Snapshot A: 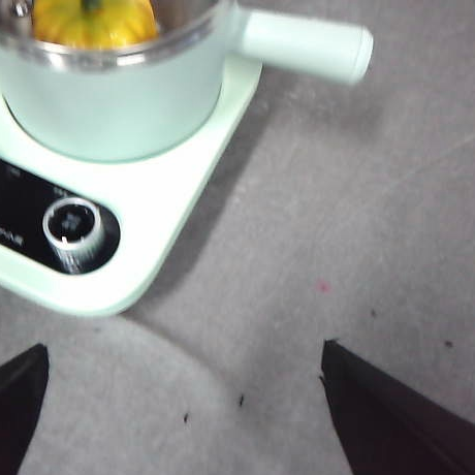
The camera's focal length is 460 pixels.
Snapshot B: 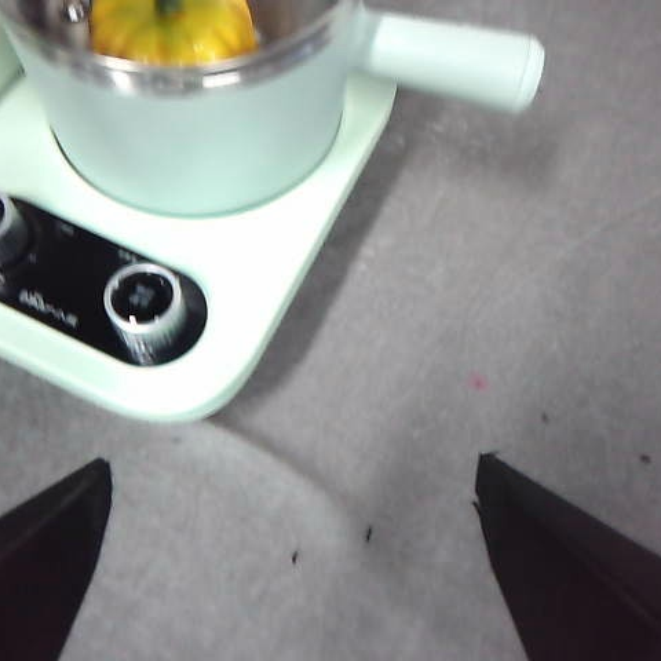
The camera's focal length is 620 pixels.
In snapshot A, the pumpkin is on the left.
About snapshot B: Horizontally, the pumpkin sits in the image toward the left.
